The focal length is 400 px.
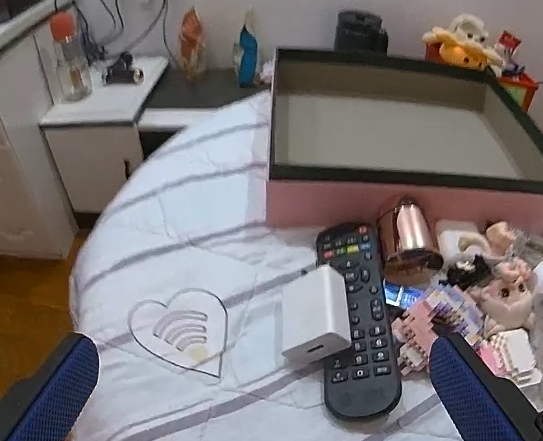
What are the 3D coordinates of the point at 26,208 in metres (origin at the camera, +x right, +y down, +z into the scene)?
(-0.707, -0.035, 1.001)

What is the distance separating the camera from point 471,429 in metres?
0.08

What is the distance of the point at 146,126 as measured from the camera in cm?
99.1

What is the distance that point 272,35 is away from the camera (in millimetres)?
1163

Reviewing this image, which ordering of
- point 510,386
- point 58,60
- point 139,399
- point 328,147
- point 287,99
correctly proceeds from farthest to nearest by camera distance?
point 58,60, point 287,99, point 328,147, point 139,399, point 510,386

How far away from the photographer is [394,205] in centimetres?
28.8

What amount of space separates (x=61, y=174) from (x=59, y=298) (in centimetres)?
38.0

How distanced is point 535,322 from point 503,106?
0.28m

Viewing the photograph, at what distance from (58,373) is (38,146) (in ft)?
3.64

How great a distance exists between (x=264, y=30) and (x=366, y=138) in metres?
0.91

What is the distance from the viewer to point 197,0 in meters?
1.08

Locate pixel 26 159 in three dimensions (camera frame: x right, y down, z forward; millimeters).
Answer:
(-660, -165, 926)

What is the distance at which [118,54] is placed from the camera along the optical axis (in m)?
1.18

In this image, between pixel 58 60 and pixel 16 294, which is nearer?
pixel 58 60

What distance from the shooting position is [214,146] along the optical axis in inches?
15.26

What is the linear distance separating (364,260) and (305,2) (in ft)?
3.49

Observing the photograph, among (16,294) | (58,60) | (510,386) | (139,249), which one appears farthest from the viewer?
(16,294)

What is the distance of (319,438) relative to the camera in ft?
0.65

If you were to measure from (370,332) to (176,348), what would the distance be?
0.394 ft

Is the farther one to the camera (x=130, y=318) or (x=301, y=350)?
(x=130, y=318)

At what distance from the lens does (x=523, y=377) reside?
0.20 meters

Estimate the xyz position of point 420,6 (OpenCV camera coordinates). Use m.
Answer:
(0.467, -0.666, 1.057)

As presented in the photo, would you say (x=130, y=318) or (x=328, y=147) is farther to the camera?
(x=328, y=147)
